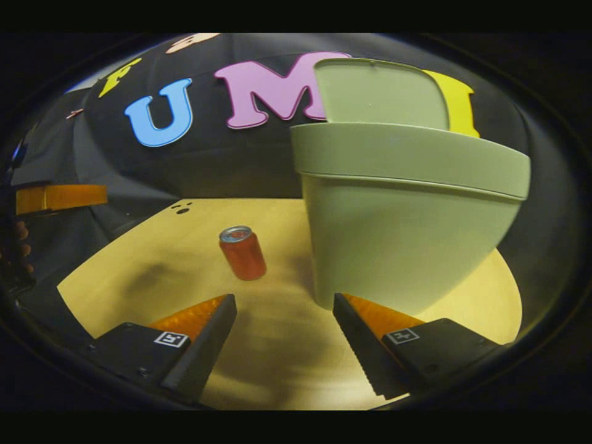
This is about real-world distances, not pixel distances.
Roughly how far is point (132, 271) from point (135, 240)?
20.1 cm

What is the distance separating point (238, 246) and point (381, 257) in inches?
9.12

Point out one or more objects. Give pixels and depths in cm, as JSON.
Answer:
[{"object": "bin", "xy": [404, 216], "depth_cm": 13.9}, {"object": "pop can", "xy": [243, 253], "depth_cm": 32.7}]

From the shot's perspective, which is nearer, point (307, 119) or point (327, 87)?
point (327, 87)

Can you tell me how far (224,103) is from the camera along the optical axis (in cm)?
41.3

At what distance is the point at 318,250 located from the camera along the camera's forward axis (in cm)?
20.0

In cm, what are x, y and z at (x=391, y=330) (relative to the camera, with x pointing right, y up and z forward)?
(5.4, -6.7, 8.2)

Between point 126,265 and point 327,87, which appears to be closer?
point 327,87

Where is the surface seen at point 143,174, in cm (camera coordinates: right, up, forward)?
(-61.2, 22.6, 58.7)

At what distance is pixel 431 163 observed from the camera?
103 millimetres

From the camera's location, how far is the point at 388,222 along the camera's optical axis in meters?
0.148

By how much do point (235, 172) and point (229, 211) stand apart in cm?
15.7

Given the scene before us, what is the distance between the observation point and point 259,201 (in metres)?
0.700

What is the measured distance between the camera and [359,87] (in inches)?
8.68

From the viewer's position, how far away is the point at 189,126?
18.61 inches

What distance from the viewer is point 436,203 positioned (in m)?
0.122

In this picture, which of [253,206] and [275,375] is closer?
[275,375]

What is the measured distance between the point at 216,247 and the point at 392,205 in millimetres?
458
